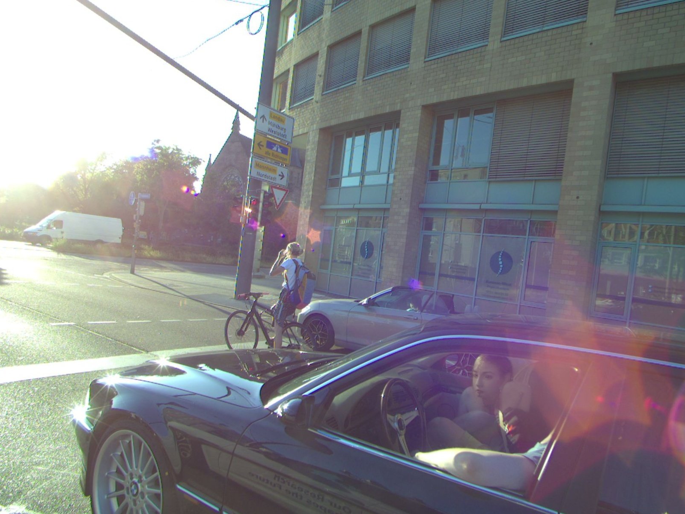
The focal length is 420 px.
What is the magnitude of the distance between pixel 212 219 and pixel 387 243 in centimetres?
4421

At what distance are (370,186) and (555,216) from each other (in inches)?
371

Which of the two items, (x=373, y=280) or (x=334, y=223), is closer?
(x=373, y=280)

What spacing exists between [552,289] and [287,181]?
863 centimetres

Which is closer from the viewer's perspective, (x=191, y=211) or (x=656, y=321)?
(x=656, y=321)

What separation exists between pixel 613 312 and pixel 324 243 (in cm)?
1135

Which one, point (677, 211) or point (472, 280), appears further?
point (472, 280)

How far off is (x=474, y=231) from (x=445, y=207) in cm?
257

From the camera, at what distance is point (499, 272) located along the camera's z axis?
1286 centimetres

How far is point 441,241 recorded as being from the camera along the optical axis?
1430cm

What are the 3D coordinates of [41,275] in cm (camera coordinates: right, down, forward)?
(-996, 58, 1402)

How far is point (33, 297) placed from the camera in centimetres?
920

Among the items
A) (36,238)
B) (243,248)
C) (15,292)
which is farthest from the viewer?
(243,248)

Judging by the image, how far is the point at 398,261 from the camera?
47.5ft

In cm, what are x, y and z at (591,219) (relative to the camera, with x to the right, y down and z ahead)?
(634, -92, 1074)

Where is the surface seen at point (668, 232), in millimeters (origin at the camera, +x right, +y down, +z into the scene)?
(9085, -643, 11743)

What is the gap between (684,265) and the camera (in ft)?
33.5

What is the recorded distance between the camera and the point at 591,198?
1080 centimetres

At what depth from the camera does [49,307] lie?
8.29m

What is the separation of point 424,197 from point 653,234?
6.82m

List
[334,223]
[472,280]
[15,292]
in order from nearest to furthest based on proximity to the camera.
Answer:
[15,292]
[472,280]
[334,223]

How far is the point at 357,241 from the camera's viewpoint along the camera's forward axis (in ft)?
56.3

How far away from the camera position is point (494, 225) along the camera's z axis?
14.8m
